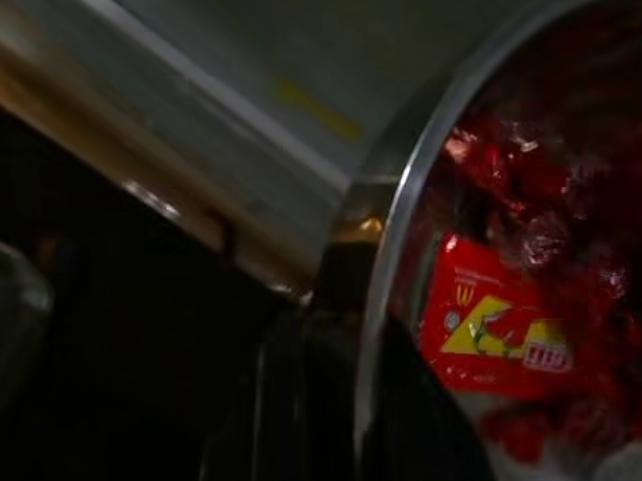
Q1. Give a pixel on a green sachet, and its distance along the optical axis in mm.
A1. I can't see the green sachet here.

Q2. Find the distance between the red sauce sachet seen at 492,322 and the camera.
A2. 153 mm, roughly.

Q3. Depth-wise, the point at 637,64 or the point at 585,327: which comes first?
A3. That would be the point at 637,64.

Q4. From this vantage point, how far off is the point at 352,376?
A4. Estimated at 81 mm.

